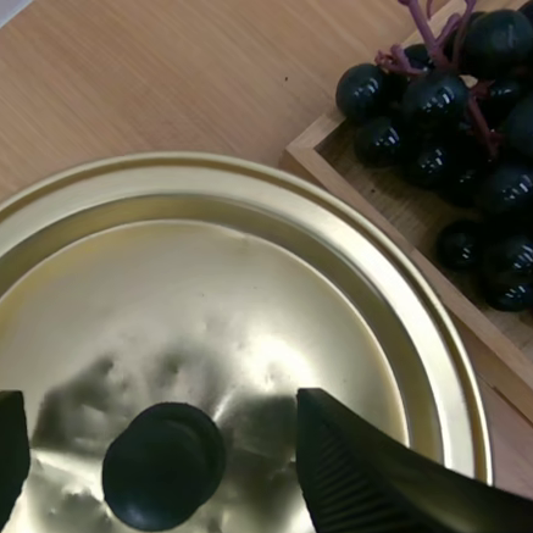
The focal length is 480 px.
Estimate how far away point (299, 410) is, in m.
0.11
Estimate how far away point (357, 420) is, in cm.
9.1
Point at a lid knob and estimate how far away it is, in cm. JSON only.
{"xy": [164, 466], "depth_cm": 10.3}
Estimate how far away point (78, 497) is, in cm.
12.7
